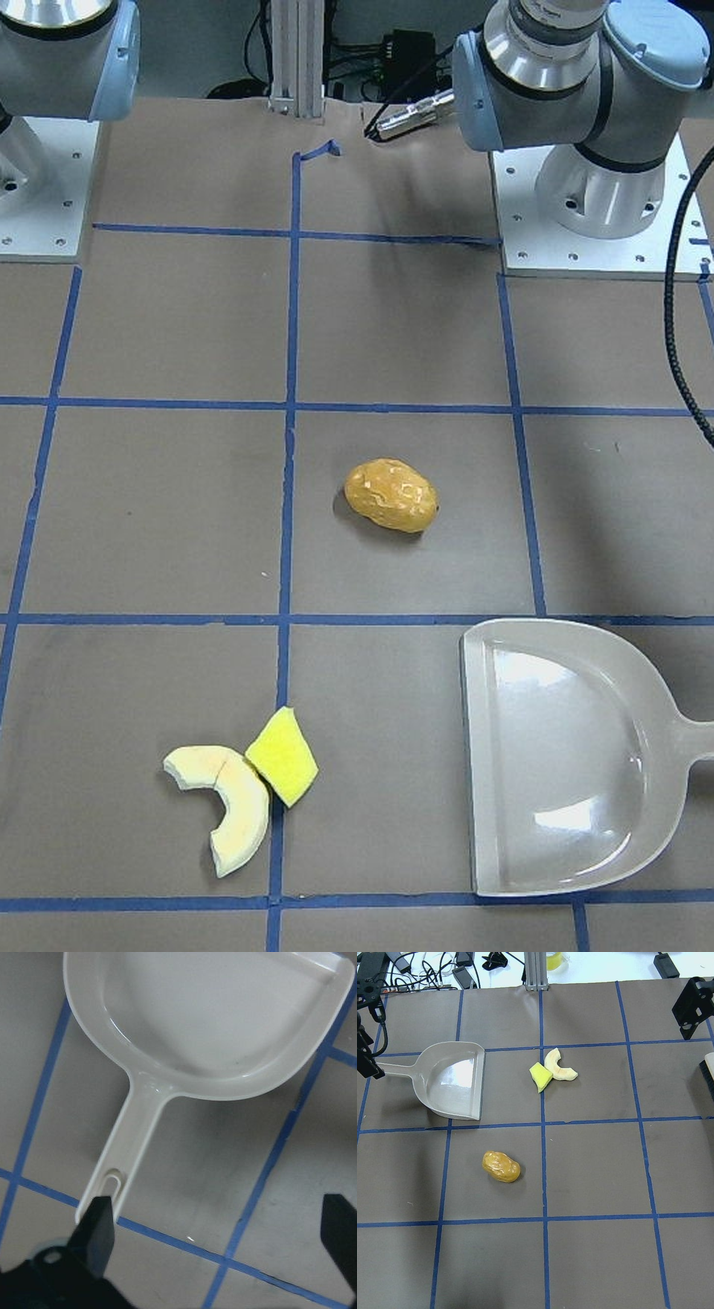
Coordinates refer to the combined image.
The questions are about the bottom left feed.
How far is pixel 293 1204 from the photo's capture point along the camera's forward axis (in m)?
0.344

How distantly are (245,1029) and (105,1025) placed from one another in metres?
0.132

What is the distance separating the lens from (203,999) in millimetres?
312

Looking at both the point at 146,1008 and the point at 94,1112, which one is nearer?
the point at 146,1008

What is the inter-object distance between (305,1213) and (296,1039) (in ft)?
0.562

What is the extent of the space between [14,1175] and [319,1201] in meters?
0.314

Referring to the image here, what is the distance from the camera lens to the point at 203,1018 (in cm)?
31.5

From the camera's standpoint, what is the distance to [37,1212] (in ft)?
1.197

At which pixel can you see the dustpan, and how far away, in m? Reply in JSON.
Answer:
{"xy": [201, 1018], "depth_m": 0.315}

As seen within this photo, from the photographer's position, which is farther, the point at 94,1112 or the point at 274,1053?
the point at 94,1112

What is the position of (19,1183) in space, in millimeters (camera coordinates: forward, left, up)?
(363, 165, -55)

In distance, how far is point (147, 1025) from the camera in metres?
0.324

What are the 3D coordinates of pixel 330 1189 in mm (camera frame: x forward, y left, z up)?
(340, -152, -59)

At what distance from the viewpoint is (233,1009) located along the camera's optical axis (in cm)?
31.3

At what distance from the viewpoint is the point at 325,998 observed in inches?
12.14

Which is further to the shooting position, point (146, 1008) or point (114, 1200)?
point (114, 1200)

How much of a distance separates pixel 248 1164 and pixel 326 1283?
0.148m

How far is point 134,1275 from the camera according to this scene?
1.191 ft
